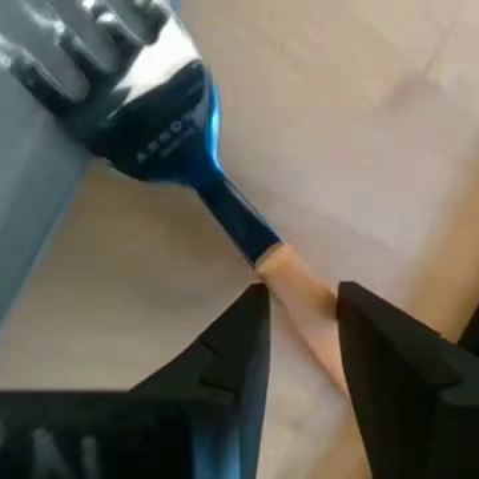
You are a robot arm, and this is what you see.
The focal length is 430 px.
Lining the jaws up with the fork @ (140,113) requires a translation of 3.4 cm to the left and 5.0 cm up.
